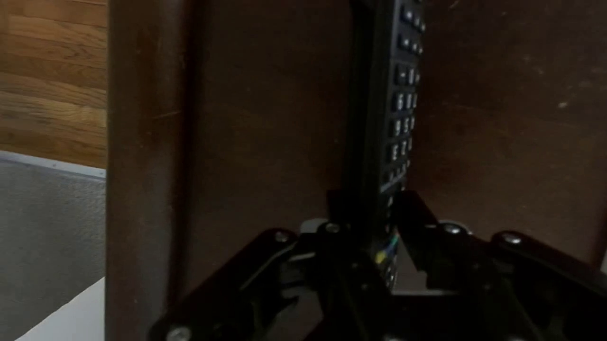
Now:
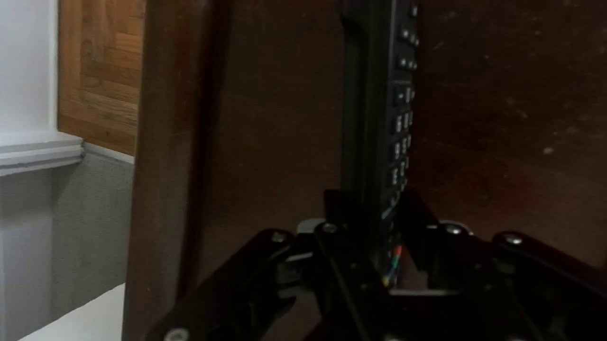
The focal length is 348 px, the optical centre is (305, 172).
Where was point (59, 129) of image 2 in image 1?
out of view
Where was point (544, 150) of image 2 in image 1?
[559, 105]
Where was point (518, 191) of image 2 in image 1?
[535, 147]
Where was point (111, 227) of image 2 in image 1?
[30, 242]
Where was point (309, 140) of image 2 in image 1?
[317, 114]
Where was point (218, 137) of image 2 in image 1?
[206, 118]
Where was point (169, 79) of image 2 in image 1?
[147, 50]
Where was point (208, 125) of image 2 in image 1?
[193, 105]
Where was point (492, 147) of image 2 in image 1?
[510, 105]
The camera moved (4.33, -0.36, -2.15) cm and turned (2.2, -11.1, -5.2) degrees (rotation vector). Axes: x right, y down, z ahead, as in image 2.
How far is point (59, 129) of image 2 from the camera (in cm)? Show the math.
In image 1: out of view, so can't triangulate
Depth by eye ≈ 134.7 cm
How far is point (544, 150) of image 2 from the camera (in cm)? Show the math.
In image 1: (559, 105)
Lens distortion: small
Corrected for the turn = (559, 105) rotated by (-2.2, 11.1, 5.2) degrees = (685, 138)
Disparity in x = 685 - 544 = 141 px
Pixels from centre = 685 - 305 = 380 px
Depth = (focal length * move right - pixels from centre * move ahead) / disparity = (348 * 4.33 - 380 * (-2.15)) / 141 = (1506.84 - (-817)) / 141 = 2323.84 / 141 = 16.5 cm
